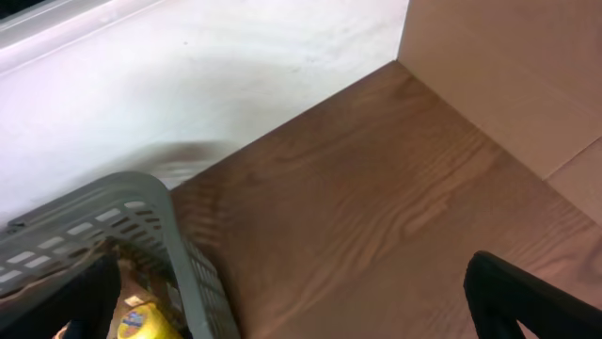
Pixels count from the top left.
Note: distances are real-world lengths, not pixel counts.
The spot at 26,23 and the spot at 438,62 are 680 mm apart.
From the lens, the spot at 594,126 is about 447 mm away.
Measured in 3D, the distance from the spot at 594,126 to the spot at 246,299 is 611 mm.
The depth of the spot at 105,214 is 375 mm.
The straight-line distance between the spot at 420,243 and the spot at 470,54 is 360 mm.
